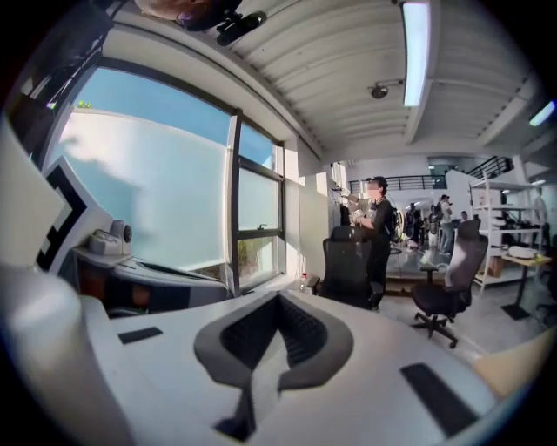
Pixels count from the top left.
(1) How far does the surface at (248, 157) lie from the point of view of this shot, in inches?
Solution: 59.8 inches.
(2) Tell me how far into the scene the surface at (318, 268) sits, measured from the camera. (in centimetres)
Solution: 166.2 centimetres.
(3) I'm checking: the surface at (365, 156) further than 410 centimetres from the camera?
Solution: No.
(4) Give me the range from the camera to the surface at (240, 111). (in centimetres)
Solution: 122.2 centimetres.
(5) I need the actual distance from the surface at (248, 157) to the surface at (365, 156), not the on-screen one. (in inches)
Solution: 90.0 inches.
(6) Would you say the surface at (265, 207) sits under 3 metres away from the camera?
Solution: Yes.
